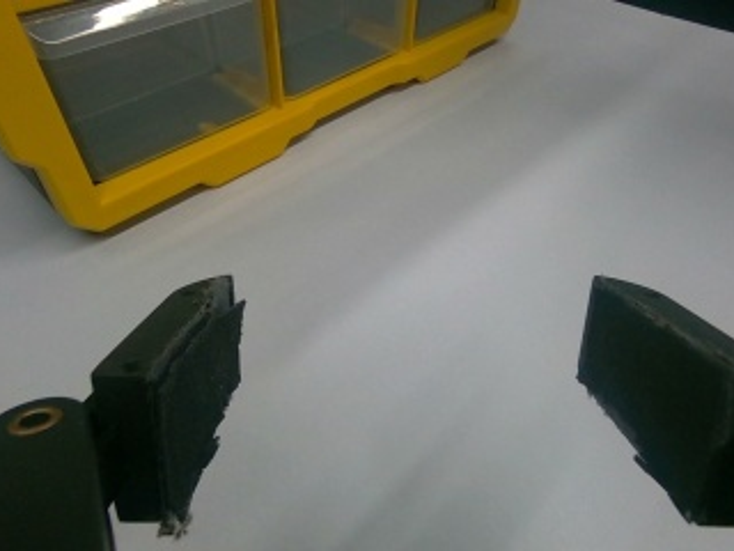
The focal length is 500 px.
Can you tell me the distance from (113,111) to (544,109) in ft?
0.944

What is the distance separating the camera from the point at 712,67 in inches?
16.53

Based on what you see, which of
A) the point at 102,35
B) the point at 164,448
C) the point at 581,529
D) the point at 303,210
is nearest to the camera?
the point at 164,448

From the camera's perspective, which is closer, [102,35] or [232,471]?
[232,471]

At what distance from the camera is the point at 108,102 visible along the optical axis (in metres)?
0.232

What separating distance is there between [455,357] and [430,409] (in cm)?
2.9

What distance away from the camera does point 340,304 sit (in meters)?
0.239

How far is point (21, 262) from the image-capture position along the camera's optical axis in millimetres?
251

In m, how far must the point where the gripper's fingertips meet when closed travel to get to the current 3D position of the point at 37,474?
0.078

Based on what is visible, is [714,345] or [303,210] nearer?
[714,345]

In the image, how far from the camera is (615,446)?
194 millimetres

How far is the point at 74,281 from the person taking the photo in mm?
244

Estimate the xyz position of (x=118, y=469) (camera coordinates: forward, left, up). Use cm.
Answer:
(6.3, 3.2, -2.5)

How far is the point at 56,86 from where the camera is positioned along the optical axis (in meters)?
0.209

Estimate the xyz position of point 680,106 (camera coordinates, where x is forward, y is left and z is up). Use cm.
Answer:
(37.4, -23.7, 12.8)

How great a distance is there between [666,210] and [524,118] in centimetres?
11.7

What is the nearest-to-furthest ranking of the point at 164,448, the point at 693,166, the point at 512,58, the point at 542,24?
the point at 164,448 < the point at 693,166 < the point at 512,58 < the point at 542,24

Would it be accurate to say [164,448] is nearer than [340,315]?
Yes

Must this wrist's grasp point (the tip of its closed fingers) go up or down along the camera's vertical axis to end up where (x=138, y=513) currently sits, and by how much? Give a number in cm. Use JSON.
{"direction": "down", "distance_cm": 2.4}

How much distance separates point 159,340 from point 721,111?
0.445 m

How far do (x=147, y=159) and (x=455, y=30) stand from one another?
26.5cm

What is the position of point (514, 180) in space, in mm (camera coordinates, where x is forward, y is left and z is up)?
(307, -91, 59)

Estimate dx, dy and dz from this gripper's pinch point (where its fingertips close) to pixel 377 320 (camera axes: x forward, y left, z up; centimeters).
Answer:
(12.0, 0.5, -1.3)

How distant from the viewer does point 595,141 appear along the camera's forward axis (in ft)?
1.114

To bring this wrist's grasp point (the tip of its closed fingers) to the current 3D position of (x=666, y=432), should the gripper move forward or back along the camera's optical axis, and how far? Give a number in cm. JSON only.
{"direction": "back", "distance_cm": 3.4}

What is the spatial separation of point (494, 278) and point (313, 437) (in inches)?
4.74

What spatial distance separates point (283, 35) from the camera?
28.4cm
